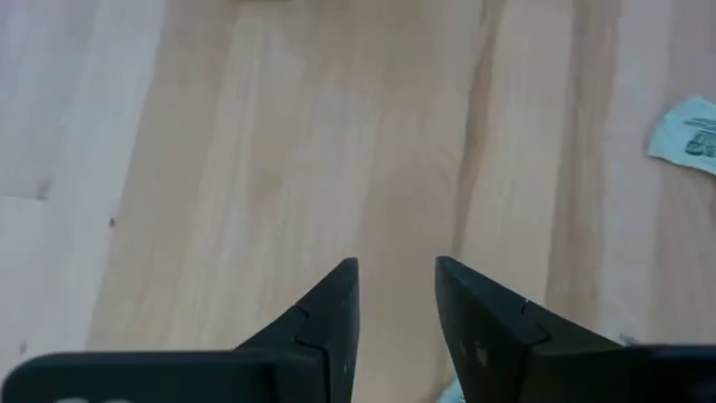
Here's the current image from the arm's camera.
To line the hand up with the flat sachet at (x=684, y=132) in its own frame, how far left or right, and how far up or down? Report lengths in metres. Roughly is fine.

Right: 0.14 metres and up: 0.03 metres.

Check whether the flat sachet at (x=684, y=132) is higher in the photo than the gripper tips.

Yes.

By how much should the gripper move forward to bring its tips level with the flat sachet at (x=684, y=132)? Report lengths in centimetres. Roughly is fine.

7 centimetres.

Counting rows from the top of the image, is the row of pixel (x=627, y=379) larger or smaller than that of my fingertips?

Larger.

